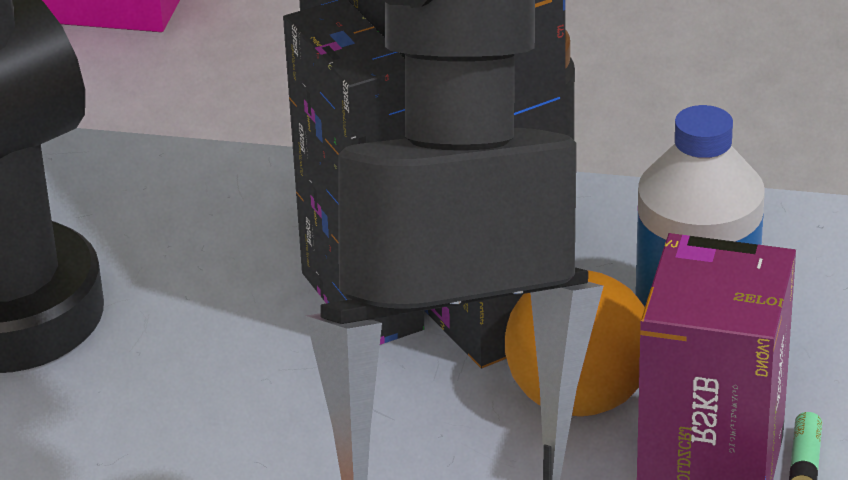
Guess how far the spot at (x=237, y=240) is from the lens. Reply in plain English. Depth: 1.49 m.
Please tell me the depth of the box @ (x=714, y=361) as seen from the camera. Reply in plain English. Looks like 1.22 m.
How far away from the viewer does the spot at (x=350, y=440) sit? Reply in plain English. Maybe 1.06 m.
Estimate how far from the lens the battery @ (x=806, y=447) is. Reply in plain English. Looks like 1.30 m.
